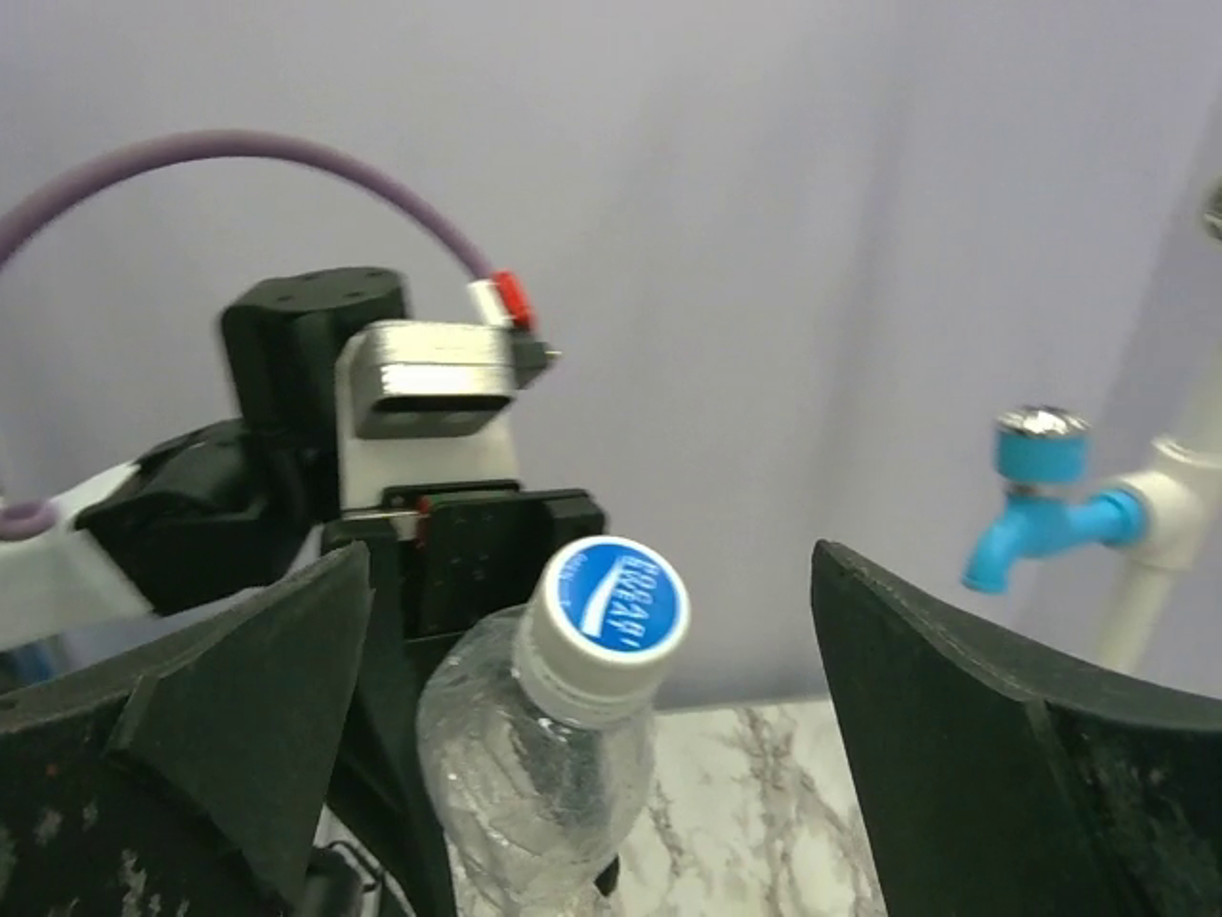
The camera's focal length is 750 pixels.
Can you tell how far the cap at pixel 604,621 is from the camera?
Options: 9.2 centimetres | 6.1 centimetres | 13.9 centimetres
13.9 centimetres
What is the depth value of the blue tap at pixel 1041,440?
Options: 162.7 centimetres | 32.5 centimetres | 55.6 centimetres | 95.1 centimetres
32.5 centimetres
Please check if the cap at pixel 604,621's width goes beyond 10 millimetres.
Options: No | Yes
Yes
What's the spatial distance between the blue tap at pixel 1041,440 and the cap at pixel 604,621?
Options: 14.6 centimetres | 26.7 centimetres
26.7 centimetres
